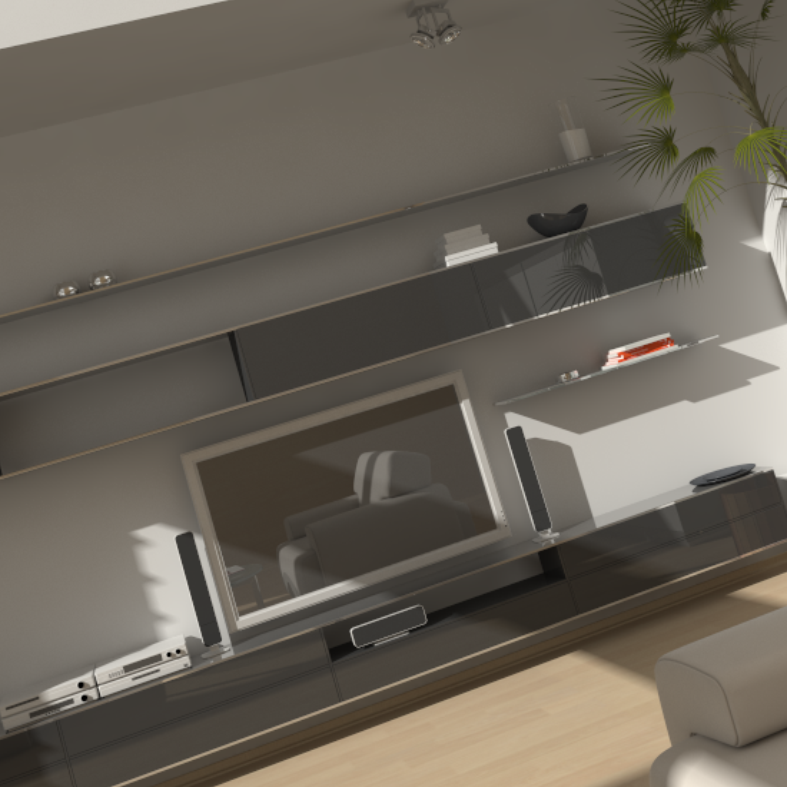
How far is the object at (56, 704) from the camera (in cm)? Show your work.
Edges: (2, 720), (95, 685)
Actual size: about 37.7 cm
Apparent size = sqrt((95 - 2)^2 + (720 - 685)^2) = 99 px
Focal length: about 1270 px
Distance = focal length * actual size / apparent size = 1270 * 37.7 / 99 = 483.6 cm
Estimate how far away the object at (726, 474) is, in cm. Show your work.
Edges: (690, 484), (755, 467)
Actual size: about 29.0 cm
Apparent size = sqrt((755 - 690)^2 + (484 - 467)^2) = 67 px
Distance = focal length * actual size / apparent size = 1270 * 29.0 / 67 = 549.7 cm
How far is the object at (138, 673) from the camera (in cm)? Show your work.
Edges: (98, 683), (192, 661)
Actual size: about 37.4 cm
Apparent size = sqrt((192 - 98)^2 + (683 - 661)^2) = 97 px
Distance = focal length * actual size / apparent size = 1270 * 37.4 / 97 = 489.7 cm
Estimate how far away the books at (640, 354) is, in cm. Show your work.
Edges: (603, 365), (676, 345)
Actual size: about 33.1 cm
Apparent size = sqrt((676 - 603)^2 + (365 - 345)^2) = 76 px
Distance = focal length * actual size / apparent size = 1270 * 33.1 / 76 = 553.1 cm
